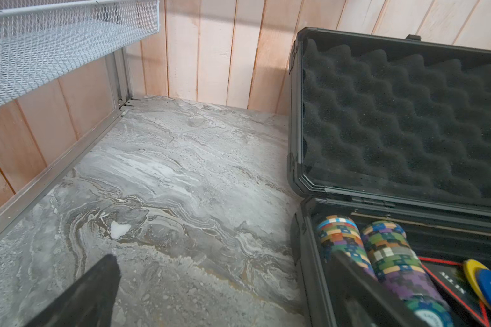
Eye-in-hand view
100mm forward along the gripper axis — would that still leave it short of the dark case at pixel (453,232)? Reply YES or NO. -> NO.
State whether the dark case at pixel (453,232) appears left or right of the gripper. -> right
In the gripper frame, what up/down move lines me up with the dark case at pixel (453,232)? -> Down 80mm.
